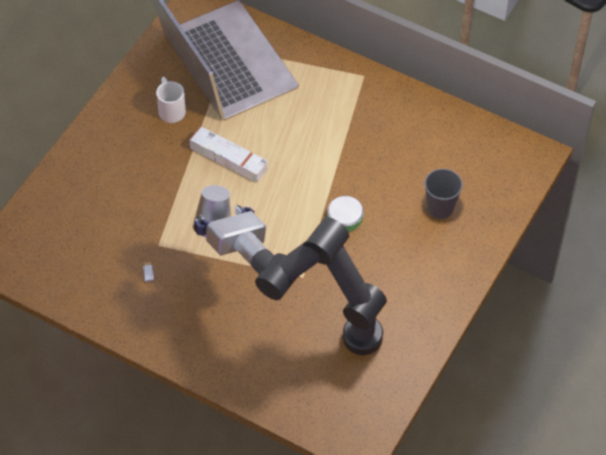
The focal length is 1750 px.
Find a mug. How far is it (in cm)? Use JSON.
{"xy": [170, 101], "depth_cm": 435.2}
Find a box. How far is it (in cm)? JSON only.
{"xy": [228, 154], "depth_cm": 422.1}
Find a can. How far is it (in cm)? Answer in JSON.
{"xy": [347, 211], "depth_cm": 413.4}
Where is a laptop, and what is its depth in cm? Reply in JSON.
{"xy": [228, 58], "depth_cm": 441.8}
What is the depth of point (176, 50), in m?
4.421
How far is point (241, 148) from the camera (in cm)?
423.2
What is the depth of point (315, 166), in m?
4.249
